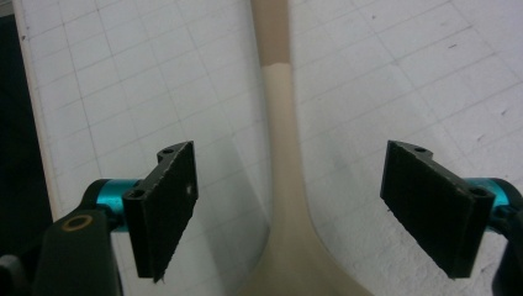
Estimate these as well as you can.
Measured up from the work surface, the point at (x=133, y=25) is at 0.00 metres.
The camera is 0.13 metres above the work surface.
